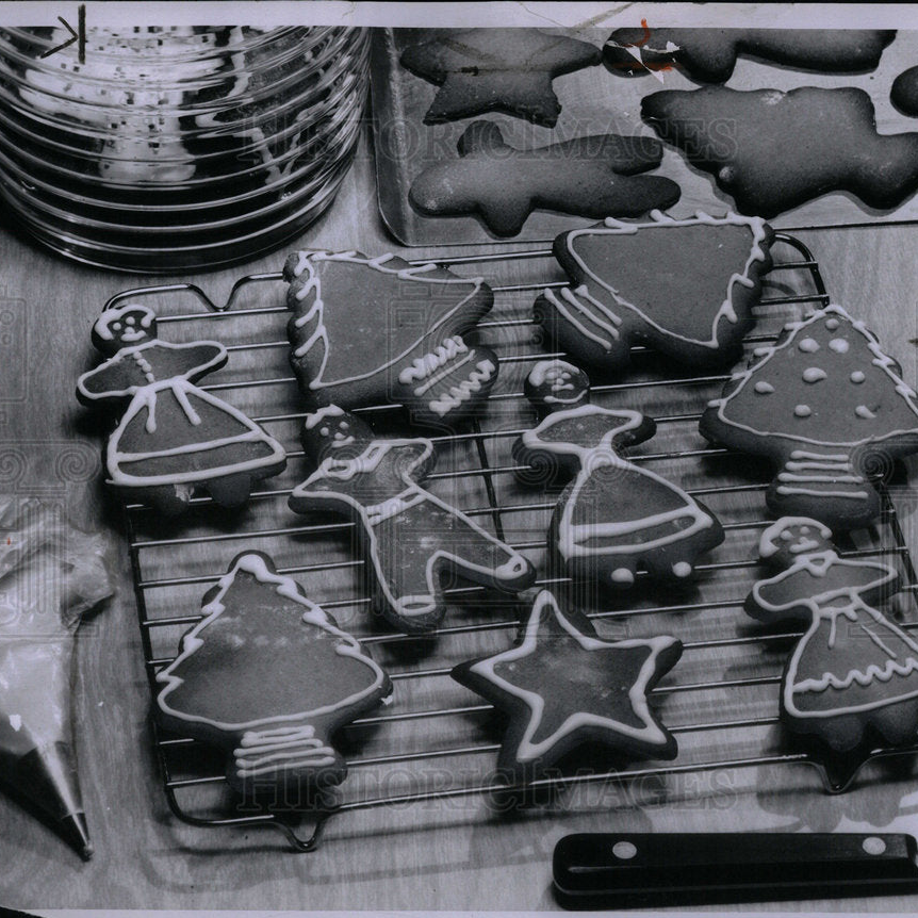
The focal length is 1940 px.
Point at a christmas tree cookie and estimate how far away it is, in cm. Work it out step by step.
Location: (269, 684)
Opposite edges: (231, 562), (310, 794)
Apparent size = √((310 − 231)² + (794 − 562)²) = 245 px
Actual size ≈ 9.0 cm
Distance from the camera = focal length × actual size / apparent size = 1940 × 9.0 / 245 = 71.3 cm
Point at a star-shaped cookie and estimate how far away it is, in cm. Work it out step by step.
Location: (571, 689)
Opposite edges: (456, 681), (648, 691)
Apparent size = √((648 − 456)² + (691 − 681)²) = 192 px
Actual size ≈ 7.0 cm
Distance from the camera = focal length × actual size / apparent size = 1940 × 7.0 / 192 = 70.7 cm
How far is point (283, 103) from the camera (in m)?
0.758
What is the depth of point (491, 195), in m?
0.773
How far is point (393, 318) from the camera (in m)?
0.752
